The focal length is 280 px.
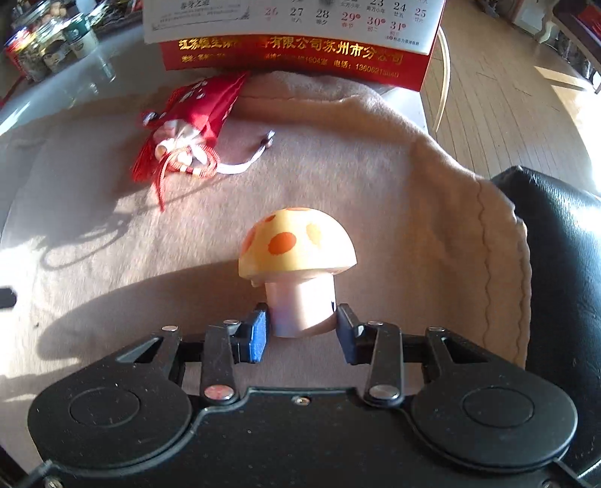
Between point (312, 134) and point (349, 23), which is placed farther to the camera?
point (312, 134)

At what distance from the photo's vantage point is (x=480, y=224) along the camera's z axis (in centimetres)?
14.9

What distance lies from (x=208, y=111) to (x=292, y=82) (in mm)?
65

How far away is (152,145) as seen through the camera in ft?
0.545

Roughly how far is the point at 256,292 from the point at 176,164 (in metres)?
0.095

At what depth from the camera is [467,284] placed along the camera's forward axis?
0.148 meters

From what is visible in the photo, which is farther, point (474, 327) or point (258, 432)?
point (474, 327)

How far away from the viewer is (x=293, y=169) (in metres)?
0.190

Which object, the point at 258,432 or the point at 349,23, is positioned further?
the point at 349,23

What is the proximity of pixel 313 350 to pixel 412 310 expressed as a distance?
6.4 cm

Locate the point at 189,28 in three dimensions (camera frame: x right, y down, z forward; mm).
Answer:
(-81, -156, 142)

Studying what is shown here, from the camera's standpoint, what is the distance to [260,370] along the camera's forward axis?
14.9 centimetres

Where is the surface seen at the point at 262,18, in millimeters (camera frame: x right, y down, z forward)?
(-27, -148, 136)

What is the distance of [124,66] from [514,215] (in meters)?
0.439

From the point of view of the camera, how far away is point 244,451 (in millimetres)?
40

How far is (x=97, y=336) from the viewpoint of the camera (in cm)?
15.2

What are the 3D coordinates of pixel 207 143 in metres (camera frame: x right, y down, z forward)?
(-0.064, -0.069, 0.169)

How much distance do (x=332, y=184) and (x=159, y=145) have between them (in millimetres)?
119

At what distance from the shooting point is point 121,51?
27.1 cm

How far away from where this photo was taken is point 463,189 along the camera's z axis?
6.35 inches

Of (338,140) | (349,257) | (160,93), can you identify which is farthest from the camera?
(160,93)

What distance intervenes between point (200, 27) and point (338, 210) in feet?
0.544

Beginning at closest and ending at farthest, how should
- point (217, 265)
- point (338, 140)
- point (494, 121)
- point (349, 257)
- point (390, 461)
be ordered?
point (390, 461)
point (349, 257)
point (217, 265)
point (338, 140)
point (494, 121)
